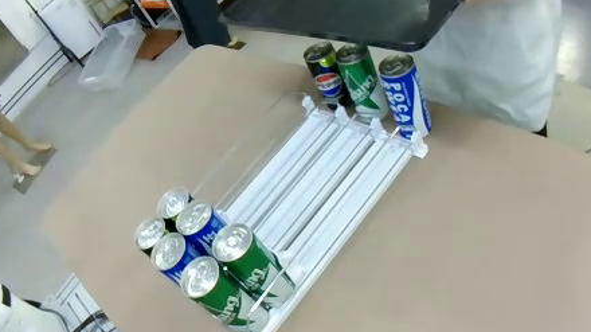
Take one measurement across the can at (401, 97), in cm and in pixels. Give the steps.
Physical span ≈ 5.0 cm
Edge pixels: (388, 101), (422, 91)
Span in pixels = sqrt((422 - 388)^2 + (101 - 91)^2) = 35 px
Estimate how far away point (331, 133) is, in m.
0.790
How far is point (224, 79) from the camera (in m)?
1.011
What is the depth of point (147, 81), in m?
2.985
